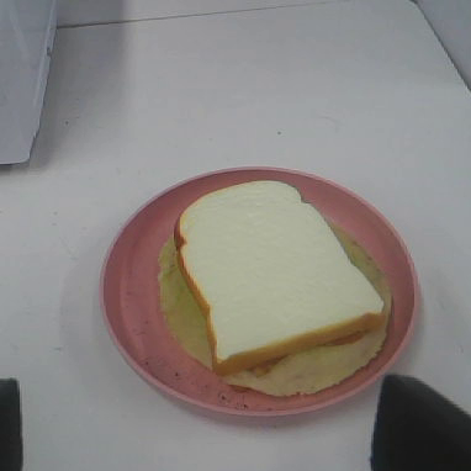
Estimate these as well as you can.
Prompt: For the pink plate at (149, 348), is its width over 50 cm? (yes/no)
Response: No.

